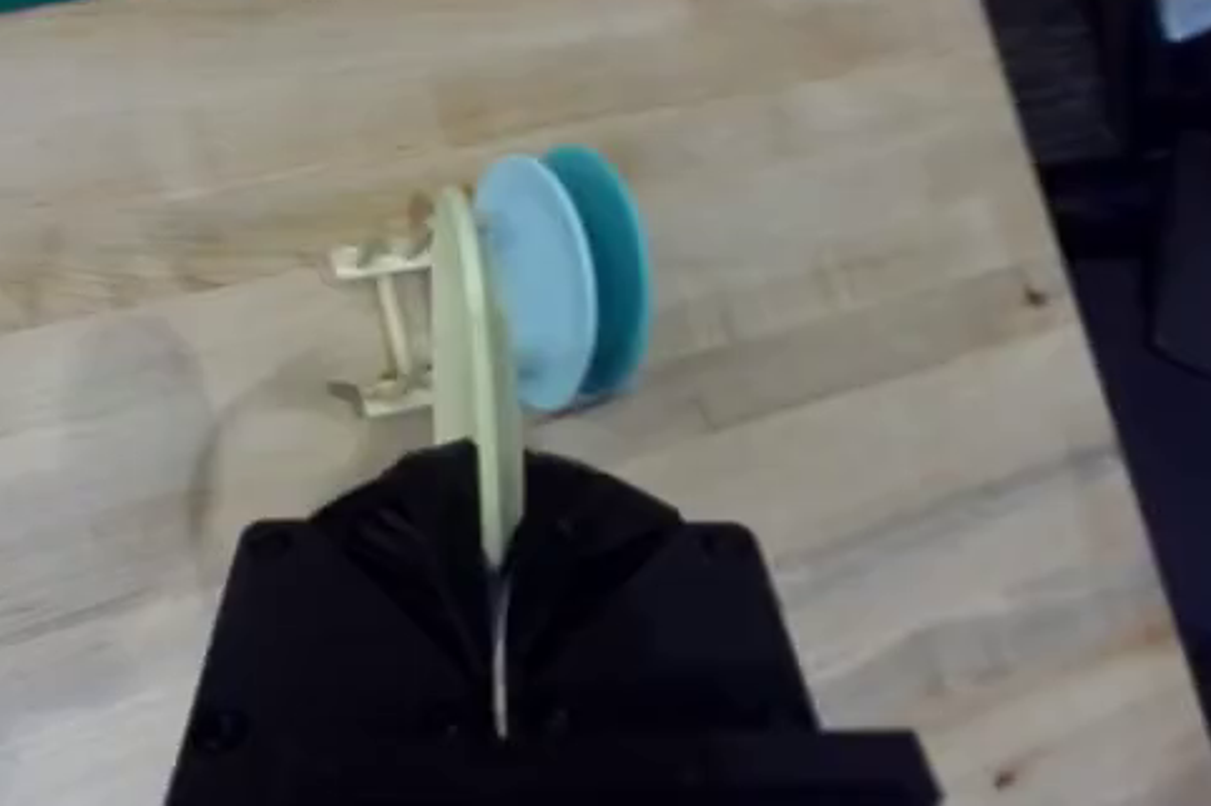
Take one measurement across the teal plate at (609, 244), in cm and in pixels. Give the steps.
True size ≈ 10.5 cm
Edges: (585, 148), (623, 388)
Size in the image = √((623 - 585)² + (388 - 148)²) = 243 px
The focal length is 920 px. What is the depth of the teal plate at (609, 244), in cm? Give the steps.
Depth = focal length · true size / size in the image = 920 · 10.5 / 243 = 39.8 cm
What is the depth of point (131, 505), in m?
0.426
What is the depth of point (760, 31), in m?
0.541
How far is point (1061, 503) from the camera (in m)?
0.557
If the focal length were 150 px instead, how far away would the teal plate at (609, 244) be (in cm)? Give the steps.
Depth = focal length · true size / size in the image = 150 · 10.5 / 243 = 6.5 cm
